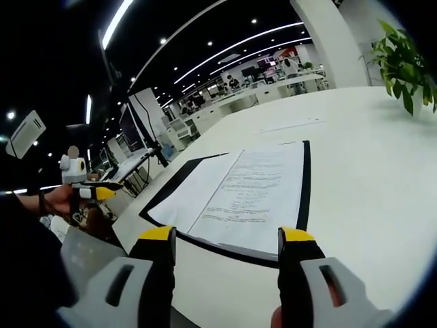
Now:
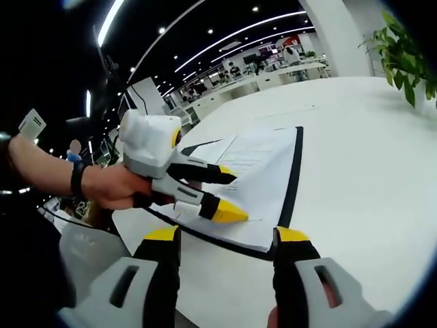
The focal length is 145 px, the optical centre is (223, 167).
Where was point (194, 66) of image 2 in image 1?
[193, 78]
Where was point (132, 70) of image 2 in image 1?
[132, 79]
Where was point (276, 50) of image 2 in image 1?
[274, 63]
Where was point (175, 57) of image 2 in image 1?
[175, 68]
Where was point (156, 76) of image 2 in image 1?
[155, 87]
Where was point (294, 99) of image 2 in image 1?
[297, 112]
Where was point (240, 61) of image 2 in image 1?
[238, 74]
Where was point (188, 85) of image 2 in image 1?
[187, 97]
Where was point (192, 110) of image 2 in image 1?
[192, 122]
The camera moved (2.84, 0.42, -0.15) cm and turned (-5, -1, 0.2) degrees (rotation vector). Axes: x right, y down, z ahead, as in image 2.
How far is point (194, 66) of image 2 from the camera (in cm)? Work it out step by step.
Match in image 1: (193, 78)
Lens distortion: too large to triangulate
Depth by eye ≈ 468.0 cm
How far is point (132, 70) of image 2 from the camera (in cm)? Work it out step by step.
Match in image 1: (132, 79)
Lens distortion: too large to triangulate
Depth by eye ≈ 278.7 cm
